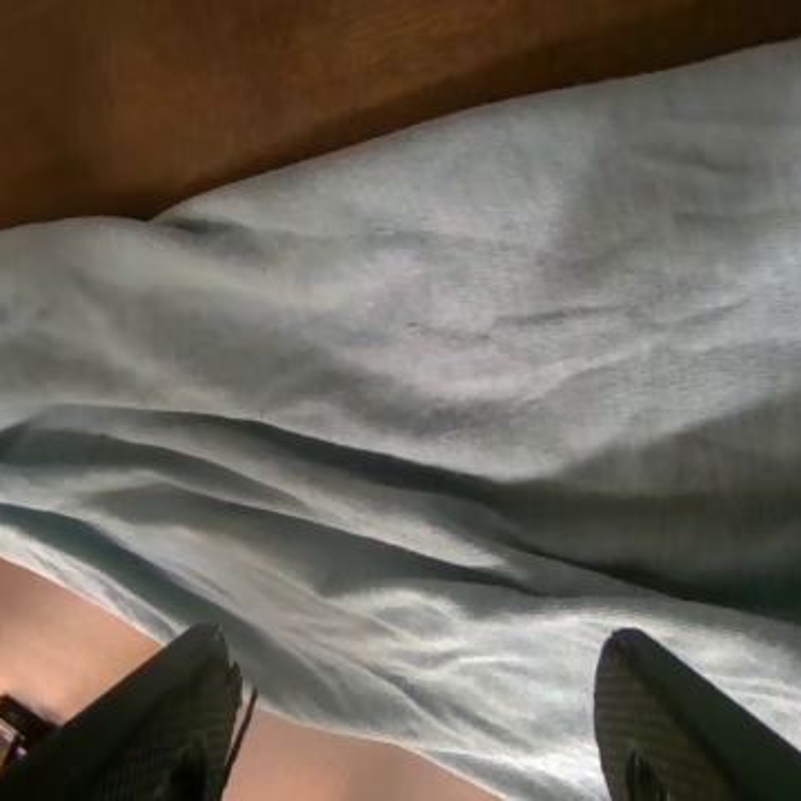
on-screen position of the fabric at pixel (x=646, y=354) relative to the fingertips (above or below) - Above.
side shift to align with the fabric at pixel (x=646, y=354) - 4.3 cm right.
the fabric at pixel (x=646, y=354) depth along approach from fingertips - 5.3 cm.
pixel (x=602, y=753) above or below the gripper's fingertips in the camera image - Below.
